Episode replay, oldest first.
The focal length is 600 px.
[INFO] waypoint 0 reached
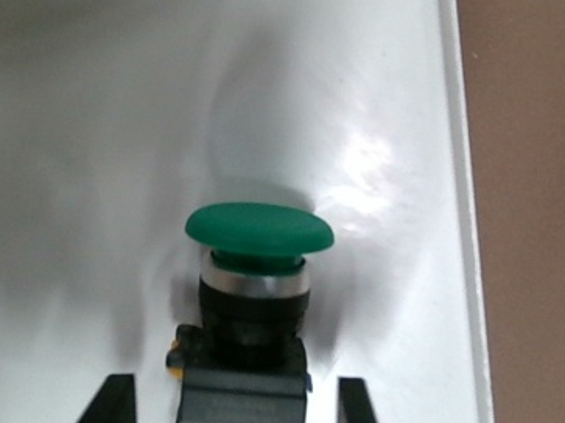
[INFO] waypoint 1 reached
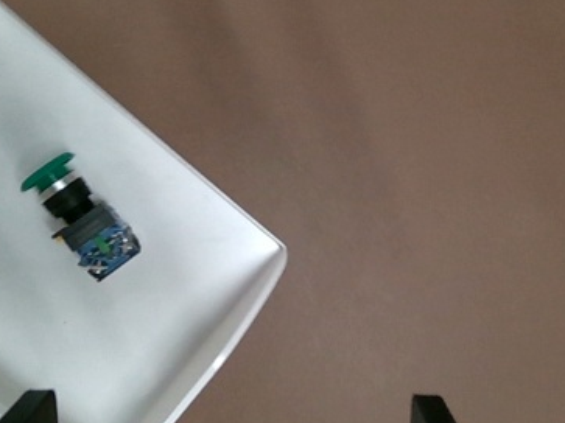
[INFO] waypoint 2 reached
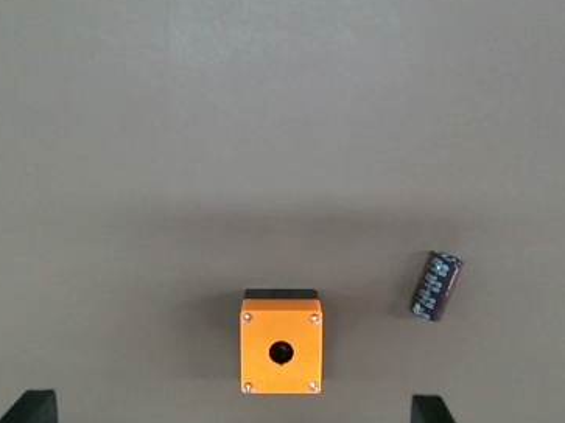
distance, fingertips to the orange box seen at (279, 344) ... 386 mm
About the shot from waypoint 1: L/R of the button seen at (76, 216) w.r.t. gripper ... Left
